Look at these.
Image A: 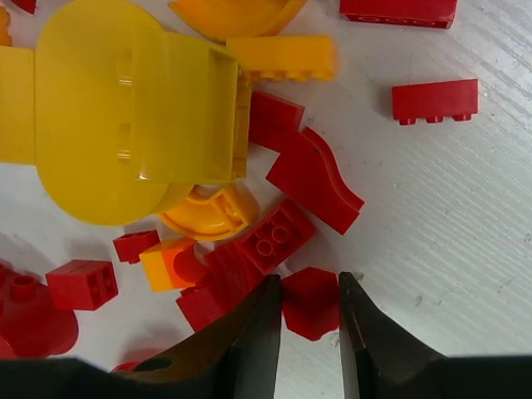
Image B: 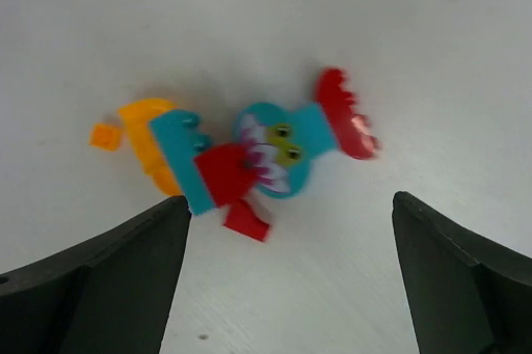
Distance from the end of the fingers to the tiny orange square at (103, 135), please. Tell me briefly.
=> 19.1 cm, roughly.
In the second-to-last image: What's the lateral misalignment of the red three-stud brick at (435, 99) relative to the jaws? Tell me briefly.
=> Looks like 3.7 cm to the right.
